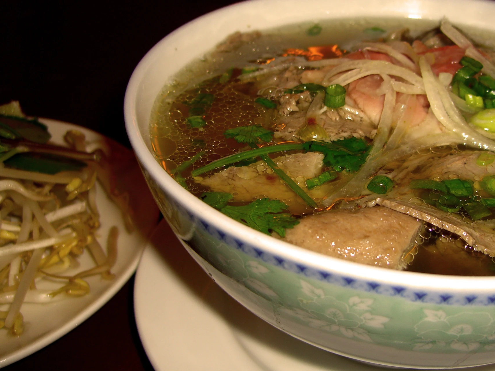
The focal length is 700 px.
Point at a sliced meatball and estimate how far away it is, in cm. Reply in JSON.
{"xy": [359, 234], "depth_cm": 21.5}
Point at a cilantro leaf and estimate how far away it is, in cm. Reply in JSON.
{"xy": [263, 215], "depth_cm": 21.9}
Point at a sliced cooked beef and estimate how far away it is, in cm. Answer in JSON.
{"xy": [457, 228], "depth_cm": 22.9}
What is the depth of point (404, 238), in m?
0.220
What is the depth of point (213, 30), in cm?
31.9
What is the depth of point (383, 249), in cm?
21.4
